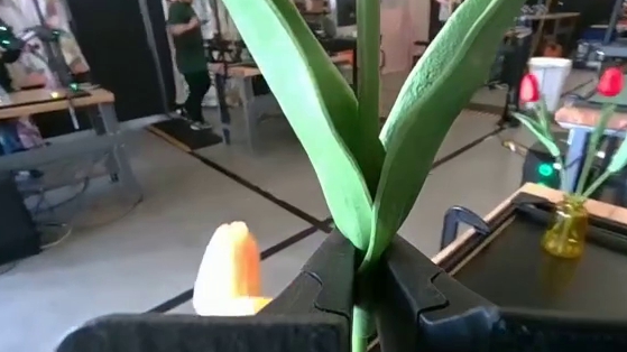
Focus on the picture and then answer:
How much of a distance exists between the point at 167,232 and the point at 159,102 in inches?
126.28

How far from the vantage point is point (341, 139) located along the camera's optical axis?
0.285 ft

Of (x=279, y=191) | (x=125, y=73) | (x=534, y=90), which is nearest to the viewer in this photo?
(x=534, y=90)

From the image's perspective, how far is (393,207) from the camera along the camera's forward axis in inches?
3.49

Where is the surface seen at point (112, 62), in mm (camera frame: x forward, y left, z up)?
(4582, 2477, 1407)

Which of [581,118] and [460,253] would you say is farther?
[581,118]

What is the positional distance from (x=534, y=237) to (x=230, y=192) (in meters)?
2.49

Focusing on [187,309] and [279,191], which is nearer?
[187,309]

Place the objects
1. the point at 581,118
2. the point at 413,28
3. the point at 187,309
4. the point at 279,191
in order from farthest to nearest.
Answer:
the point at 413,28
the point at 279,191
the point at 187,309
the point at 581,118

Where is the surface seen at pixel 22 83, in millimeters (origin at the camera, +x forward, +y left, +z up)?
(2533, 1969, 628)

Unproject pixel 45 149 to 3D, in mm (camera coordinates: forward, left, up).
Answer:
(2418, 1742, 171)

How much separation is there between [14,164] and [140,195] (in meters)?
0.84

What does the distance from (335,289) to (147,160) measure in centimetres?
396.7

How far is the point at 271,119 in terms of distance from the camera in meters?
4.49

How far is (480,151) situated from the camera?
336.6 cm

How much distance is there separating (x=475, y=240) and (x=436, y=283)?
69.0cm

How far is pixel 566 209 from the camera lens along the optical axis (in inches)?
24.32

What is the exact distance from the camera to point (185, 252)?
220.9 centimetres

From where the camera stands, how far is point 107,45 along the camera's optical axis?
4513mm

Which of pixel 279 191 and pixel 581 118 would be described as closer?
pixel 581 118

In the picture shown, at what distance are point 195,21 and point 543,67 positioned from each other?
370.0 cm

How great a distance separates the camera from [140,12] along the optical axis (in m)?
4.63

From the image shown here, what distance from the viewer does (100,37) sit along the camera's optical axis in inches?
175.55
